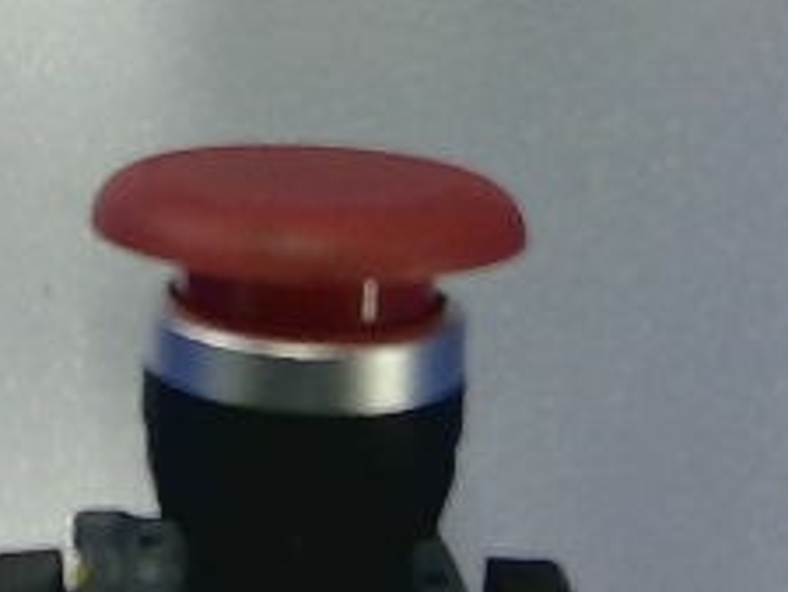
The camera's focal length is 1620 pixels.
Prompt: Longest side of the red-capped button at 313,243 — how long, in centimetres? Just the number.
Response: 3.7

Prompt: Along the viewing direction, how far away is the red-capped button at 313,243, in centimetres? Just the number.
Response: 13.7

